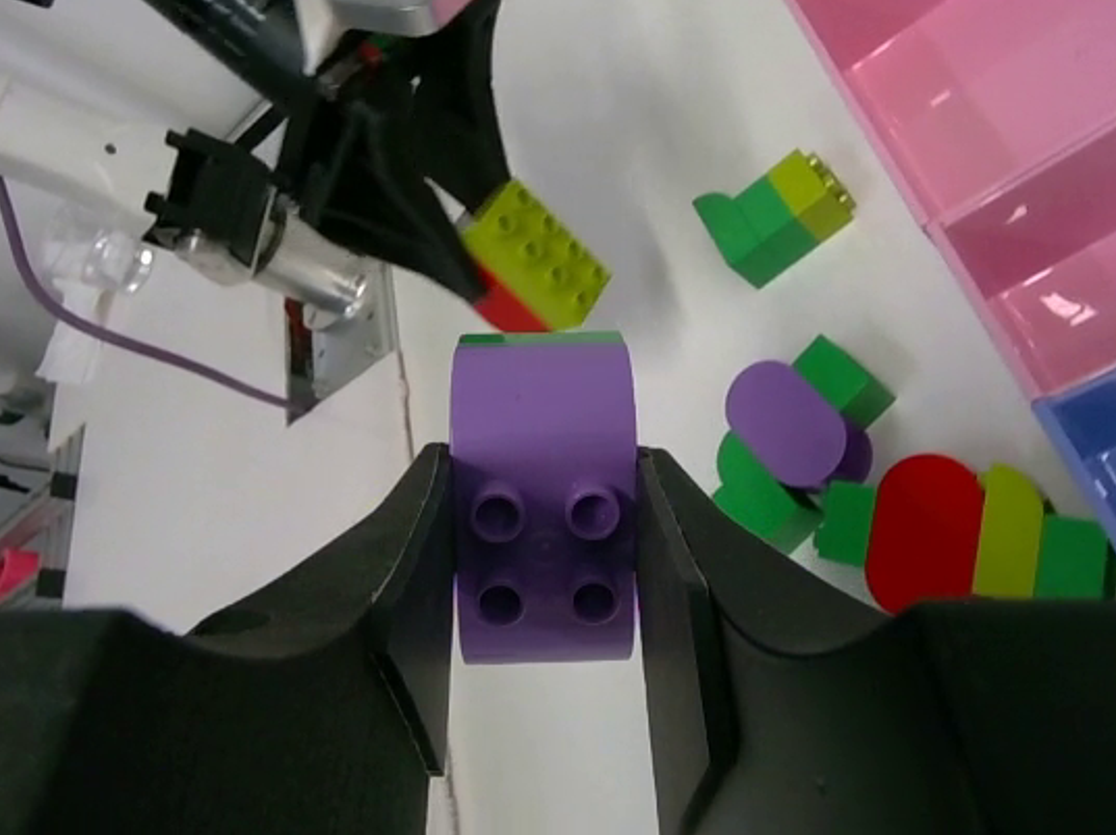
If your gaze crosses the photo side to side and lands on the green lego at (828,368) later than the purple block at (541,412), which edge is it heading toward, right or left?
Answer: right
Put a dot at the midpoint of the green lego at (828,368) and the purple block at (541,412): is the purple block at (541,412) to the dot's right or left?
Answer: left
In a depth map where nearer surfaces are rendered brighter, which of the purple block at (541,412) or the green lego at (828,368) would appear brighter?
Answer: the purple block
